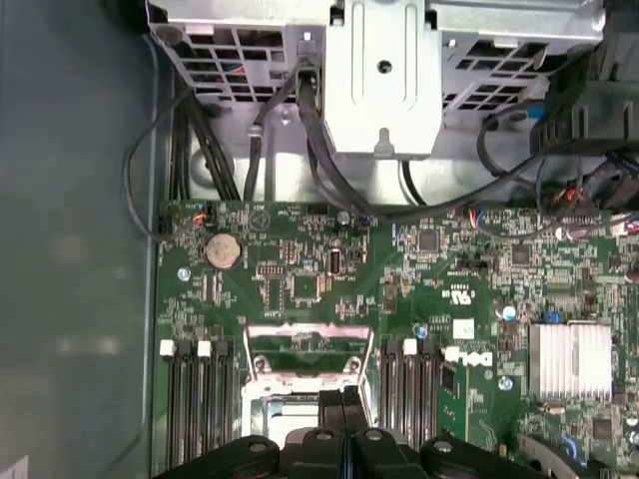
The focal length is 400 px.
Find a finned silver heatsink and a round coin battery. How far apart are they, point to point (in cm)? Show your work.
Finned silver heatsink: pixel (569, 361), depth ~ 23.3 cm
Round coin battery: pixel (224, 250), depth ~ 23.1 cm
Difference across the image ~ 21.4 cm
Depth difference = 23.3 - 23.1 = 0.2 cm
Straight-line distance = sqrt(difference across the image**2 + depth difference**2) = sqrt(21.4**2 + 0.2**2) = 21.4 cm
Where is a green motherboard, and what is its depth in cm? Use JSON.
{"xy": [301, 250], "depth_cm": 23.8}
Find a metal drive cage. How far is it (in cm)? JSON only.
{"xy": [383, 90], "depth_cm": 16.0}
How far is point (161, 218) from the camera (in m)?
0.229
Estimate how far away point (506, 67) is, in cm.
19.3
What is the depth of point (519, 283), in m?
0.242
